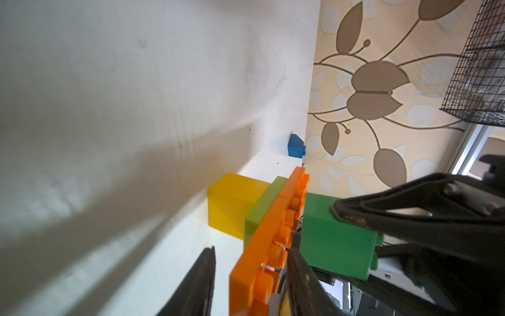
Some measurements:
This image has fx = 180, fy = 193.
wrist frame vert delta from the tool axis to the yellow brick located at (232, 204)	0.005 m up.
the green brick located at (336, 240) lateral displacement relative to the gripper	0.048 m right.
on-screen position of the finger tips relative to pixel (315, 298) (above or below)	Above.
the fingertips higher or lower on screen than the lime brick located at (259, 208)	Lower.
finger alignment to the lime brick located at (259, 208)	0.005 m right, 0.012 m up.
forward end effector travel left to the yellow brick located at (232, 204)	0.033 m.
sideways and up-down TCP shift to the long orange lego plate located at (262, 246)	0.005 m right, 0.019 m up.
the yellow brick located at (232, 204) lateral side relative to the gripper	Left.
